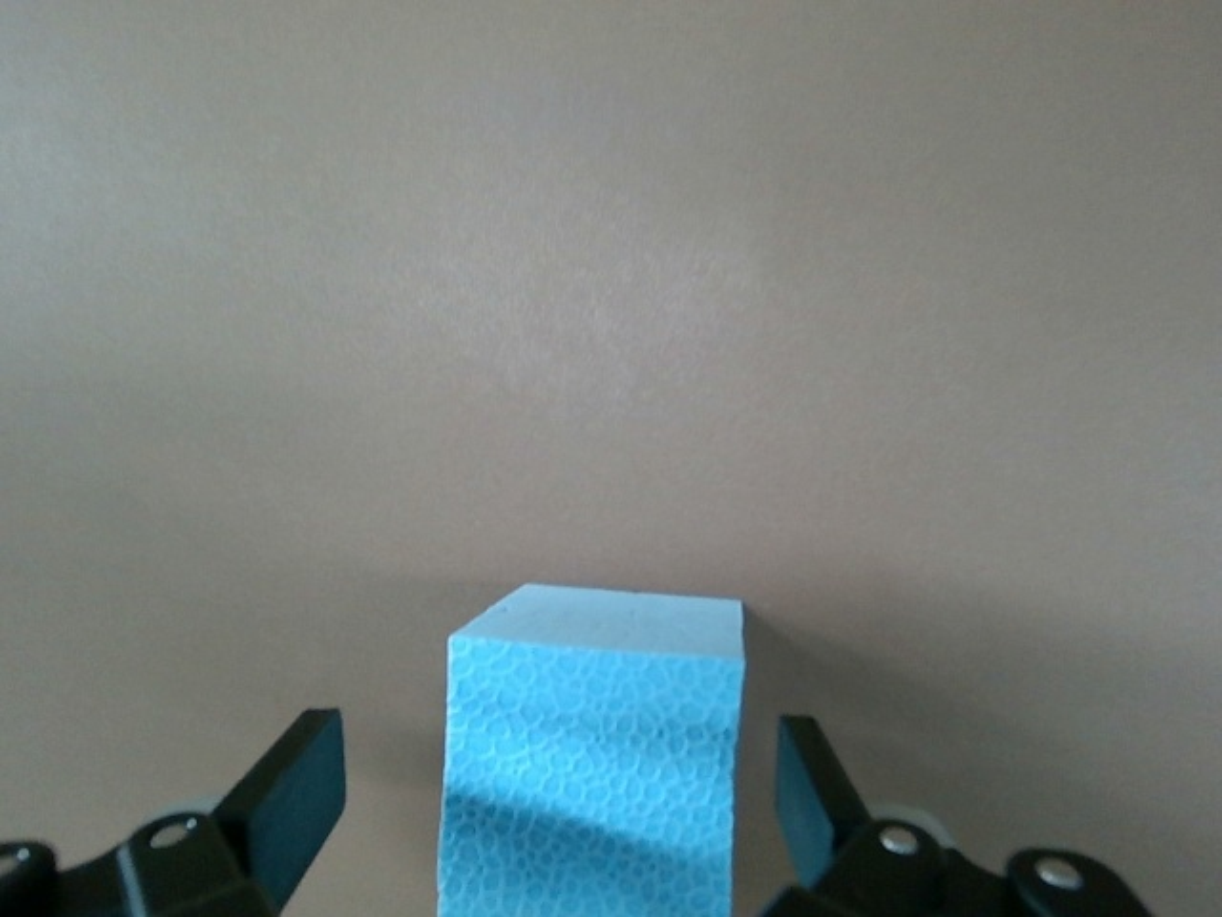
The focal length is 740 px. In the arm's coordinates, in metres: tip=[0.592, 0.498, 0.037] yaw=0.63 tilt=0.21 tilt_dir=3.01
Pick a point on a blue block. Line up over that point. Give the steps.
Blue block: pixel (594, 755)
Where the gripper would land: (567, 730)
Error right in the image ≈ 0.010 m
Error up in the image ≈ 0.004 m
Image right, in the arm's axes = (cos(yaw), sin(yaw)) = (cos(0.63), sin(0.63)) = (0.808, 0.589)
Image up, in the arm's axes = (-sin(yaw), cos(yaw)) = (-0.589, 0.808)
Move = error right · image right + error up · image up = 0.010 · (0.808, 0.589) + 0.004 · (-0.589, 0.808) = (0.006, 0.009) m
Target = tip + move = (0.592, 0.498) + (0.006, 0.009) = (0.598, 0.507) m
Distance to move = √(0.006² + 0.009²) = 0.011 m
Lined up before the move (within 0.02 m)? 0.011 < 0.02, so yes
